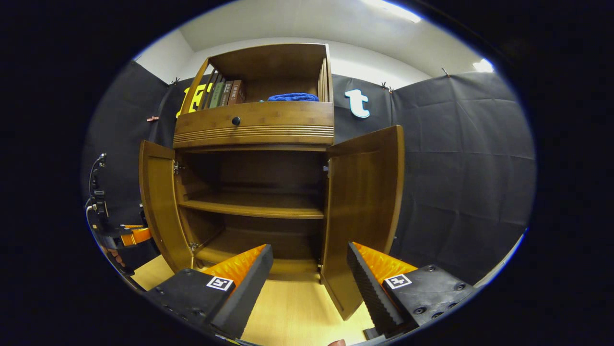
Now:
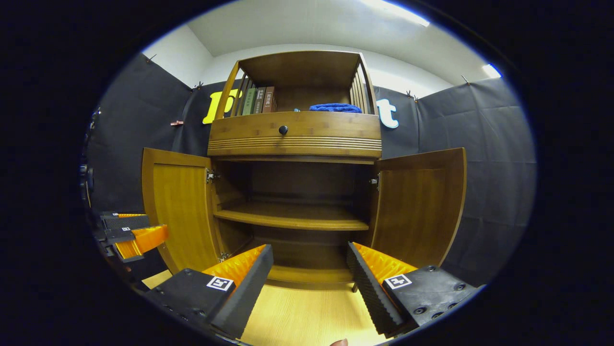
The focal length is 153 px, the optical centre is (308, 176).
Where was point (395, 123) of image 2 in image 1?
[366, 113]
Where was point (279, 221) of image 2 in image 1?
[238, 209]
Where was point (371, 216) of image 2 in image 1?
[325, 204]
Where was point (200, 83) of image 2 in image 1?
[177, 79]
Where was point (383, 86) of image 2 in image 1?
[358, 77]
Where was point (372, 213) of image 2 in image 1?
[326, 200]
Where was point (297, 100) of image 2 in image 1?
[265, 91]
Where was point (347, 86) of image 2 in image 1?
[315, 77]
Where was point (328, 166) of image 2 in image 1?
[293, 156]
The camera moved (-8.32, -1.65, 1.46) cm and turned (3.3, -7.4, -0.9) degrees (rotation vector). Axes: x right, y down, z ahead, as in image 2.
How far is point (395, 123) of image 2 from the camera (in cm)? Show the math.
Same point in image 1: (366, 113)
Lens distortion: too large to triangulate
Depth ≈ 94.8 cm
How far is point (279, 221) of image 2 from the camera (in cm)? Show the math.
Same point in image 1: (238, 209)
Lens distortion: too large to triangulate
Depth ≈ 48.2 cm
